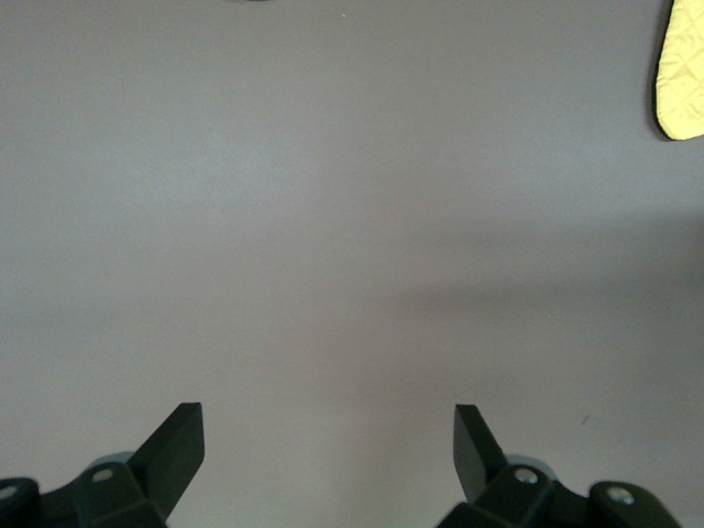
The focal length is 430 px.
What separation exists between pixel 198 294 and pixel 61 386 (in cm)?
26.3

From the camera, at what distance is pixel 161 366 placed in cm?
63.7

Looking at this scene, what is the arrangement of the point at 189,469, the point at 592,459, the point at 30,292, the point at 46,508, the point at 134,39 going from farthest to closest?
the point at 592,459 → the point at 30,292 → the point at 134,39 → the point at 189,469 → the point at 46,508

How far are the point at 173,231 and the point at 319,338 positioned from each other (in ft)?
0.851

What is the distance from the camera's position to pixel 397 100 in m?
0.576

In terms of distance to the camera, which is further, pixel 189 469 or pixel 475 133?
pixel 475 133

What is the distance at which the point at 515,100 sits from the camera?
57.6 centimetres

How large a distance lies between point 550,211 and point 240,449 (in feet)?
1.913

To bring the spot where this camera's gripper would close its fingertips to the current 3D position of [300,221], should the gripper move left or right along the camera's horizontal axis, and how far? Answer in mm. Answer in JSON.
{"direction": "left", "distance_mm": 67}

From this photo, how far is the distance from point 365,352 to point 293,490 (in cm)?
25.6

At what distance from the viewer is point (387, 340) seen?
0.629m

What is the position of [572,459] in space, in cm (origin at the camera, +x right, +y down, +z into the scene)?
(34.0, 29.8, 66.1)

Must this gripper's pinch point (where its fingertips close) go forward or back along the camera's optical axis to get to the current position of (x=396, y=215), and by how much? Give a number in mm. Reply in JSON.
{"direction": "forward", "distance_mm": 435}

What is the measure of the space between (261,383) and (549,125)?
55.3 centimetres

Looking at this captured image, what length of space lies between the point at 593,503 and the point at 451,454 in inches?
24.32

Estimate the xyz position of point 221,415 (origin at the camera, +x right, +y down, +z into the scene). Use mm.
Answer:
(-205, 224, 649)

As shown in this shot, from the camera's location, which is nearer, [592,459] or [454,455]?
[454,455]

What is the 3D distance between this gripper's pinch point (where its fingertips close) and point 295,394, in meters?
0.502

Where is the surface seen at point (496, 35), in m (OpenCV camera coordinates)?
(0.188, -0.310, 0.563)

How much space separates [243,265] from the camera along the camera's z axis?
61.2cm

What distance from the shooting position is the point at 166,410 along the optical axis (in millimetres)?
648

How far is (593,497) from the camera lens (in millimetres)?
98

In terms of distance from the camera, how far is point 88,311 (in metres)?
0.624

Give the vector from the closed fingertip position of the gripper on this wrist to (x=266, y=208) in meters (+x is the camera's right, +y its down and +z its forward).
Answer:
(-0.114, -0.147, 0.434)

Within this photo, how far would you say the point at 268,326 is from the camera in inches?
24.65

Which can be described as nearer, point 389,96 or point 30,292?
point 389,96

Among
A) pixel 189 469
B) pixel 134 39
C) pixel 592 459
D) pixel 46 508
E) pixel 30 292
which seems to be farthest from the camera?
pixel 592 459
